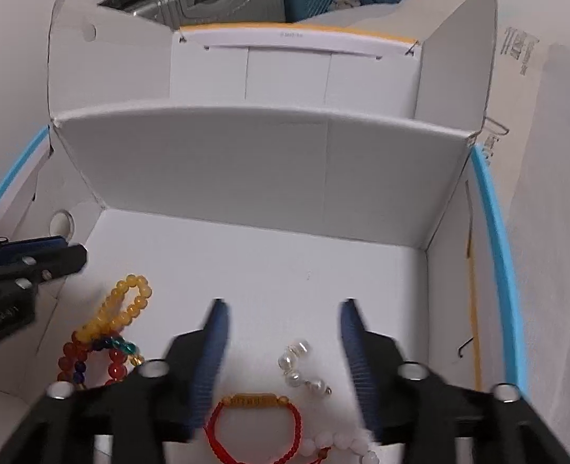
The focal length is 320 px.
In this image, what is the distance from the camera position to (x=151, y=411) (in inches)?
2.40

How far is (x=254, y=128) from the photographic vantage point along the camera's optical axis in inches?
7.95

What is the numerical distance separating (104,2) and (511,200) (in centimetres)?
85.6

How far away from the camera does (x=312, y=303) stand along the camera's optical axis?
24.0 cm

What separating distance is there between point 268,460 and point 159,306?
0.146m

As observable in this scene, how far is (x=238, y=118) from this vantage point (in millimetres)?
198

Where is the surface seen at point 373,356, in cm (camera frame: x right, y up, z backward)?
(2.5, -3.5, -8.5)

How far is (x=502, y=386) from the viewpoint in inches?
2.50

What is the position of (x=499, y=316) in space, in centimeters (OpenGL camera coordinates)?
(9.2, -3.7, -11.4)

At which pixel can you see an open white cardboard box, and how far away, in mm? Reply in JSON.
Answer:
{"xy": [258, 170], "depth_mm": 231}

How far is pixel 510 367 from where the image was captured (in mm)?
96

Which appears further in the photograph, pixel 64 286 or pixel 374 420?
pixel 64 286

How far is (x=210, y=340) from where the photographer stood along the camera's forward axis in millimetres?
93

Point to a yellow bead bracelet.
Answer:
(122, 307)

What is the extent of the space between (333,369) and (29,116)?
1.025ft

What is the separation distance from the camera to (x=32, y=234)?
8.55 inches

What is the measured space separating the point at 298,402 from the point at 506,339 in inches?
5.56

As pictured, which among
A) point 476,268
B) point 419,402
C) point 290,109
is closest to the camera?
point 419,402

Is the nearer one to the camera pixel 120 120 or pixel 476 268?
pixel 476 268

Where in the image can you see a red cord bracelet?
(253,434)
